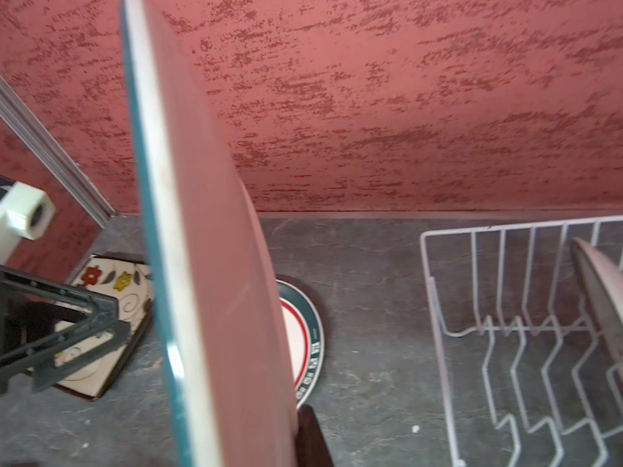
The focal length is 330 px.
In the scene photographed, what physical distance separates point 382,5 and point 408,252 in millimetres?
290

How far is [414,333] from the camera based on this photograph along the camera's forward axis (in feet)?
1.386

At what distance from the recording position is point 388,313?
1.460 feet

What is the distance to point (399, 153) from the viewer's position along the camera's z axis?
1.597 ft

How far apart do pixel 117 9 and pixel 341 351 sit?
49.8 cm

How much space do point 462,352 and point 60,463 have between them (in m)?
0.522

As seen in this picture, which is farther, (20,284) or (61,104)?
(61,104)

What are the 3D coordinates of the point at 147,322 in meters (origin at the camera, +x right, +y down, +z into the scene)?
(-0.260, 0.131, 0.498)

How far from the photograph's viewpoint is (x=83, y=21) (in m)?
0.425

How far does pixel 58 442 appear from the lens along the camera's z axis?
0.416 meters

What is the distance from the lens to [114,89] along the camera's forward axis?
49.8cm

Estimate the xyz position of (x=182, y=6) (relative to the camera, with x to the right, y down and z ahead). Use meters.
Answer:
(-0.157, -0.256, 0.388)

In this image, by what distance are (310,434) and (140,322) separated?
1.617ft

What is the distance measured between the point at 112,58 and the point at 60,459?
1.723ft

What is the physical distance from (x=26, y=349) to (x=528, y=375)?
1.427 feet

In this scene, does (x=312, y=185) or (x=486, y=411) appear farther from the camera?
(x=312, y=185)

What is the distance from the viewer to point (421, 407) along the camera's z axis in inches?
14.56

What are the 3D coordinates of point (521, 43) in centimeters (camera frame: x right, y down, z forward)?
(20.8, -17.9, 36.4)

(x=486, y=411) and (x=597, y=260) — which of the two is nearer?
(x=597, y=260)

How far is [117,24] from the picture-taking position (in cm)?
41.9

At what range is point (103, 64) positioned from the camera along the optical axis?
0.470 metres

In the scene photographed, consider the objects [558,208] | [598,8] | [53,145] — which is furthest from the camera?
[53,145]

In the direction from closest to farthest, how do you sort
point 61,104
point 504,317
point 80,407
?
point 504,317 < point 80,407 < point 61,104
